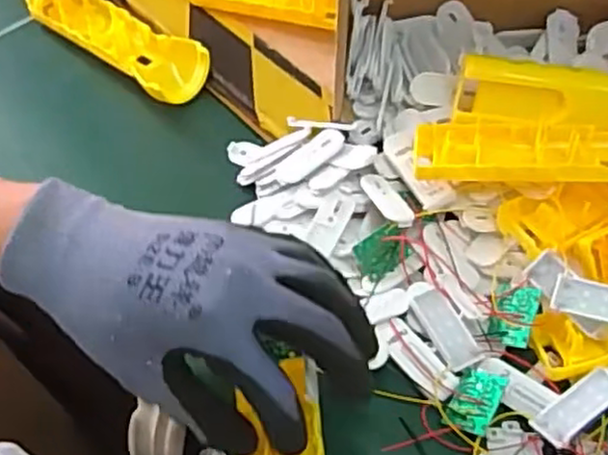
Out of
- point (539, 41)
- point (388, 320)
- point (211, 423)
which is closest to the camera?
point (211, 423)

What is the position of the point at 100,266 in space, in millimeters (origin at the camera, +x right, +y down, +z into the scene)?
(-86, 17, 290)

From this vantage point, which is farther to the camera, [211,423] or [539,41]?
[539,41]

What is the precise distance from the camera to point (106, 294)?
286 millimetres

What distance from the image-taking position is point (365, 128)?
0.47 m

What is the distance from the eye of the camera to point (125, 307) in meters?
0.28

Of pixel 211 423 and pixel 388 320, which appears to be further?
pixel 388 320

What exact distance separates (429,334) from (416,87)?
0.16m

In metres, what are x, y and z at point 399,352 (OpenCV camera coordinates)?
(0.055, 0.073, 0.393)

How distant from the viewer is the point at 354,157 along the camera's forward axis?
44.9cm

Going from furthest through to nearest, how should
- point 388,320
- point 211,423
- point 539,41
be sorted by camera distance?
1. point 539,41
2. point 388,320
3. point 211,423

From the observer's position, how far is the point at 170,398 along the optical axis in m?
0.30

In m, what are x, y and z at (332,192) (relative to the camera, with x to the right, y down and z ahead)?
(0.018, -0.020, 0.442)

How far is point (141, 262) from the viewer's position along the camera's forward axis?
292 mm

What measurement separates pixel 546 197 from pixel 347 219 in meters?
0.12

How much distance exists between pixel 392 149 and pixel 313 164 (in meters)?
0.05

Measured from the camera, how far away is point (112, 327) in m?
0.28

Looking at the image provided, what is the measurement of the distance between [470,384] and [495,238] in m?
0.10

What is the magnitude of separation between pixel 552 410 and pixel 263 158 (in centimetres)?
24.2

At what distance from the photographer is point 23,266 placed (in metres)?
0.30

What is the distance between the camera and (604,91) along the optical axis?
1.383ft

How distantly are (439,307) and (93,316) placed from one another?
20.1 centimetres

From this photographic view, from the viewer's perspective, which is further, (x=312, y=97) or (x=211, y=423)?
(x=312, y=97)
